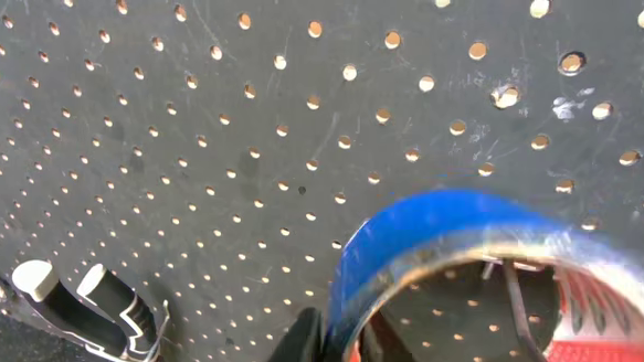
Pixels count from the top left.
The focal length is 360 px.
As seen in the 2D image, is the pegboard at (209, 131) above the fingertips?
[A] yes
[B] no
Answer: A
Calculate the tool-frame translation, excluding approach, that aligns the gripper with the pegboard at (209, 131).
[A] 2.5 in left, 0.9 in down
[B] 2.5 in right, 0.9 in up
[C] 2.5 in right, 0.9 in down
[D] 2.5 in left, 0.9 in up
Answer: D
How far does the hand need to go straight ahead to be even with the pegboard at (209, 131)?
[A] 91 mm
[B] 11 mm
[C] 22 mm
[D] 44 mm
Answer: A
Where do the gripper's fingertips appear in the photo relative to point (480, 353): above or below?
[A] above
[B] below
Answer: A
